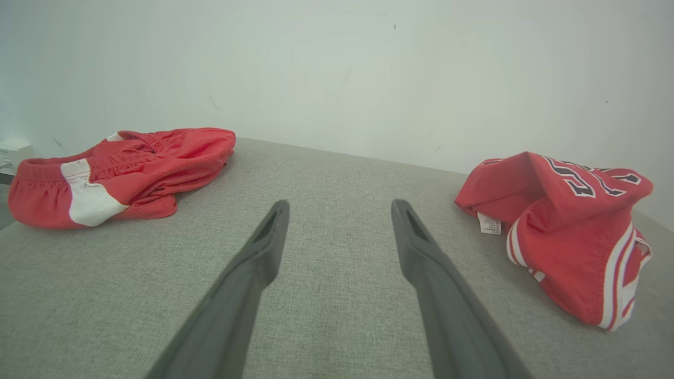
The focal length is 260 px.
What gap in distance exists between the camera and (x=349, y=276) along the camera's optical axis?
0.780 ft

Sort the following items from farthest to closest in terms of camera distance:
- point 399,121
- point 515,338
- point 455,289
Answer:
1. point 399,121
2. point 515,338
3. point 455,289

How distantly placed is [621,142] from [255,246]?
0.979 meters

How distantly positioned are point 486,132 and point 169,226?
0.706 metres

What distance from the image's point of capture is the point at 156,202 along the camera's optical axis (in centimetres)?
26.3

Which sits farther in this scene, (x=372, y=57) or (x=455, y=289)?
(x=372, y=57)

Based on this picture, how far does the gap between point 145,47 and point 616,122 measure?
3.865ft

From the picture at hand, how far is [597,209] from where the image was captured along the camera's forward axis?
0.716 feet

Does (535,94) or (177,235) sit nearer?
(177,235)

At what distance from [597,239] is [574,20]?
0.576 meters

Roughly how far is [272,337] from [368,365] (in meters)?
0.074

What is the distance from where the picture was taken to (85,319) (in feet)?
0.585

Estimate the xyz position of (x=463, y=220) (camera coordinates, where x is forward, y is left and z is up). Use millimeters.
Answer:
(333, -166, -26)

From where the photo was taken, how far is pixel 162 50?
0.575 meters

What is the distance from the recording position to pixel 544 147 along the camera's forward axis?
0.657 metres

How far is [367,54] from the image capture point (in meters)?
0.569

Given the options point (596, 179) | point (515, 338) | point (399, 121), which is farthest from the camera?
point (399, 121)

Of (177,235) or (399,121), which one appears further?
(399,121)

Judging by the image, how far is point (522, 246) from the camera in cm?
23.8

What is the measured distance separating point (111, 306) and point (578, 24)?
2.961ft

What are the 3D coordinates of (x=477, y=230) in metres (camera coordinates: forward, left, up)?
(0.323, -0.179, -0.037)

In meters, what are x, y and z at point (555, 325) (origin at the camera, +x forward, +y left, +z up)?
(0.228, -0.203, -0.116)

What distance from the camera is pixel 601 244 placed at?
0.233 m
